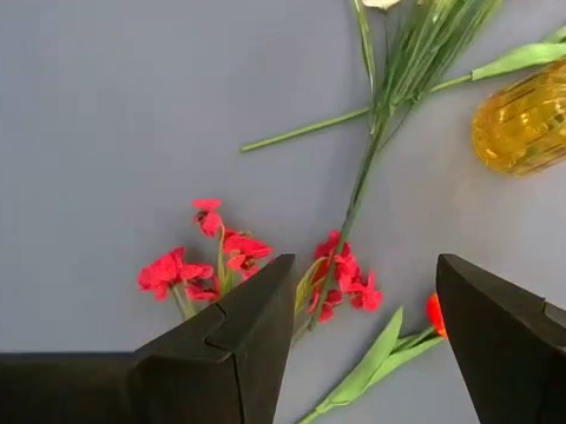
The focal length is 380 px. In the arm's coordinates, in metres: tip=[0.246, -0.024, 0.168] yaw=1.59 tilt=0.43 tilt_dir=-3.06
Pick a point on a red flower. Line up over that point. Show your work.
Red flower: pixel (206, 218)
Going straight down, the gripper lands at: (361, 248)
Error right in the picture ≈ -0.109 m
Error up in the picture ≈ 0.020 m
Picture right, in the arm's axes = (cos(yaw), sin(yaw)) = (cos(1.59), sin(1.59)) = (-0.019, 1.000)
Picture up, in the arm's axes = (-sin(yaw), cos(yaw)) = (-1.000, -0.019)
Move = error right × picture right + error up × picture up = -0.109 × (-0.019, 1.000) + 0.020 × (-1.000, -0.019) = (-0.018, -0.109) m
Target = tip + move = (0.246, -0.024) + (-0.018, -0.109) = (0.228, -0.133) m
Distance to move = √((-0.018)² + (-0.109)²) = 0.110 m
Lined up to begin with (within 0.02 m)? 0.110 ≥ 0.02, so no
